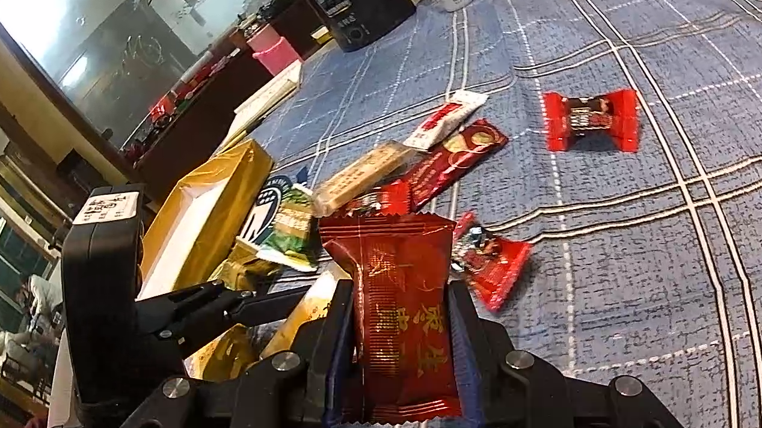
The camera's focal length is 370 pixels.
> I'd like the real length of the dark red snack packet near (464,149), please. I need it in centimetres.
7.5 cm
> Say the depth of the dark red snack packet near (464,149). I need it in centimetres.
25.2 cm
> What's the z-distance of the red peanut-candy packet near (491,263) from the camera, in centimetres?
17.7 cm
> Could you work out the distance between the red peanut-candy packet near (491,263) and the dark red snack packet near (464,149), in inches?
3.9 in
